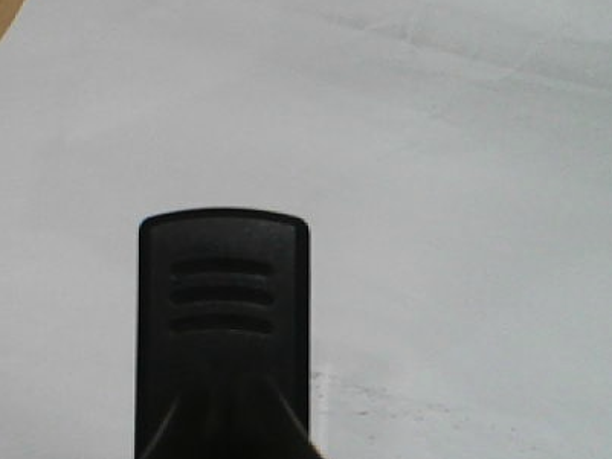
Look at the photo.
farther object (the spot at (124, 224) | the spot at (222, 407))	The spot at (124, 224)
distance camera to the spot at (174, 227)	13.6 cm
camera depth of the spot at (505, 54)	26.3 cm
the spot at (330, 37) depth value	26.9 cm
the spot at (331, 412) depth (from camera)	21.0 cm
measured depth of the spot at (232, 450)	9.9 cm
